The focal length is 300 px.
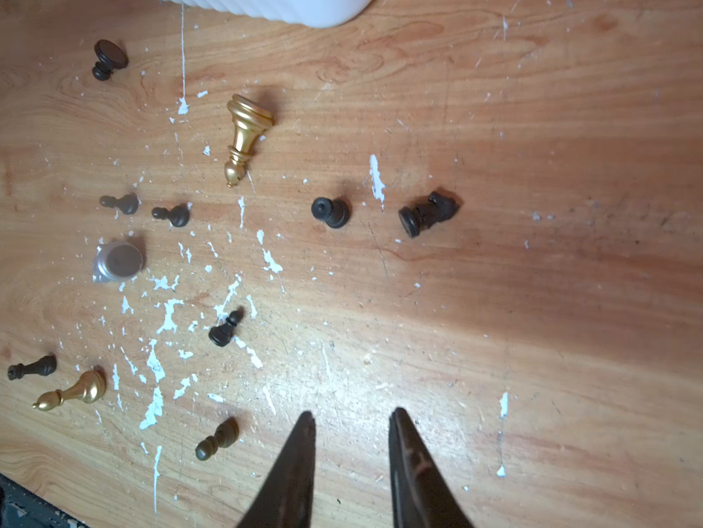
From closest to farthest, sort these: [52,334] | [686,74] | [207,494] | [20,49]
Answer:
[686,74] → [207,494] → [52,334] → [20,49]

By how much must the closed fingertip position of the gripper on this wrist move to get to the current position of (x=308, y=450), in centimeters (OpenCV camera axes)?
(-1.3, -0.3, -1.6)

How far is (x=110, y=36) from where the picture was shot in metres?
0.270

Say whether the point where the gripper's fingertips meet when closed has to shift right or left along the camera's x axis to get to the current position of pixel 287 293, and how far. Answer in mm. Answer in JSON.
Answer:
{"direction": "left", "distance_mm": 46}

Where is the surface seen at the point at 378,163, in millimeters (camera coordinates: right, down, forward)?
(17, -60, 186)

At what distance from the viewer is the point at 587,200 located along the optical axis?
0.492 feet

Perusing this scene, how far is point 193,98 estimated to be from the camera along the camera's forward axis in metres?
0.236

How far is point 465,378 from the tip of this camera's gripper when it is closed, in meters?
0.097

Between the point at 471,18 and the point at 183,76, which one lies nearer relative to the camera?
the point at 471,18

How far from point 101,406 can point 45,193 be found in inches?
8.06

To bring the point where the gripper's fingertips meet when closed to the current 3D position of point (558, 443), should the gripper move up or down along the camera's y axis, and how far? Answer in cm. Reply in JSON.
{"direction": "down", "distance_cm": 3.7}

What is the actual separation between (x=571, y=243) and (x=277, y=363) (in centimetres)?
19.0

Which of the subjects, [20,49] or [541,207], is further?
[20,49]

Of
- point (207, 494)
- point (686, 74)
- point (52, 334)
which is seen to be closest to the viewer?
point (686, 74)

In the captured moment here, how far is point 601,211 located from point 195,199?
0.869ft

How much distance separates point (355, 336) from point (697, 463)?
170 mm

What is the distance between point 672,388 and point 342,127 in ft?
0.710

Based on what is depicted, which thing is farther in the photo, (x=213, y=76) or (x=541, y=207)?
(x=213, y=76)

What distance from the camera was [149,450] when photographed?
0.246 meters

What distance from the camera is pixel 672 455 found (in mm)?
139

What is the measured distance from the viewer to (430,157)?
0.176 meters

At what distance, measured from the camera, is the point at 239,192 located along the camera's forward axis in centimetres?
22.0

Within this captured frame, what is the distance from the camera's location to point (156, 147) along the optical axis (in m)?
0.248

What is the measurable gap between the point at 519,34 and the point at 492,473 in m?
0.225

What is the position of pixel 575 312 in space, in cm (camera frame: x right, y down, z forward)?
(11.5, 2.3, 15.2)

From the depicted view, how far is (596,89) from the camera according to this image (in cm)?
14.9

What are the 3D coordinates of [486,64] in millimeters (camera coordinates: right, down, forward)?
(77, -106, 166)
